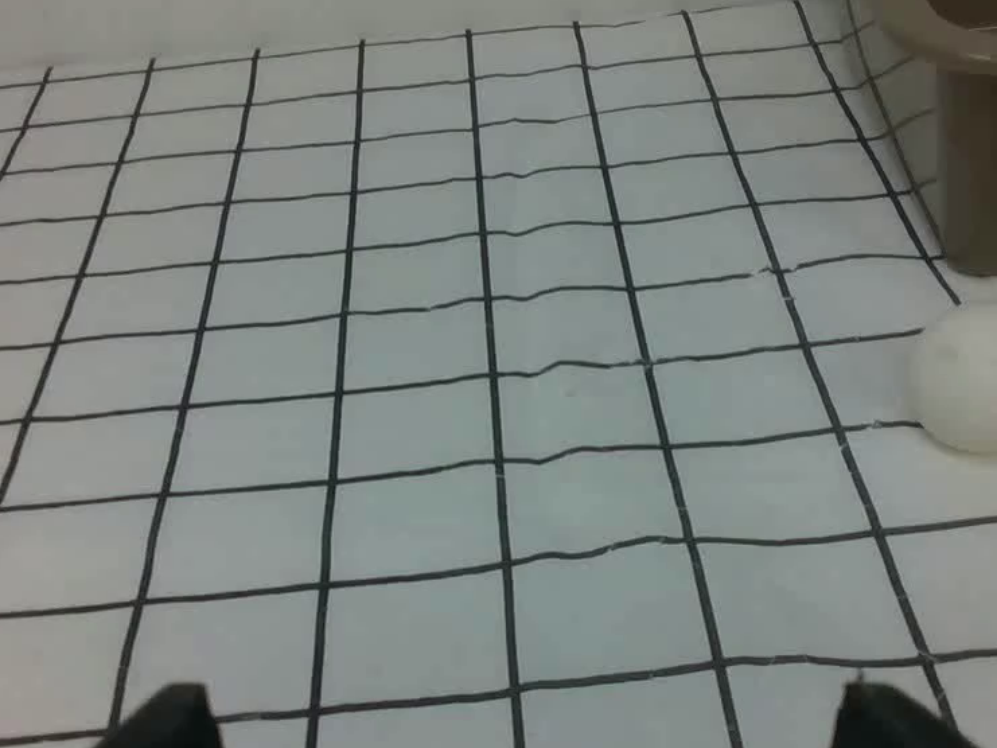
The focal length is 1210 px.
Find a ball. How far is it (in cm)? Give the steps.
Pixel: (988, 381)
Opposite edges: (990, 303), (990, 451)
Apparent span = 451 - 303 = 148 px
Physical span: about 3.8 cm
Distance from the camera = focal length * physical span / apparent span = 1210 * 3.8 / 148 = 31.1 cm
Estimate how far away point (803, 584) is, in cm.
29.8
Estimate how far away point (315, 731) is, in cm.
27.9
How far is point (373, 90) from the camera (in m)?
0.513
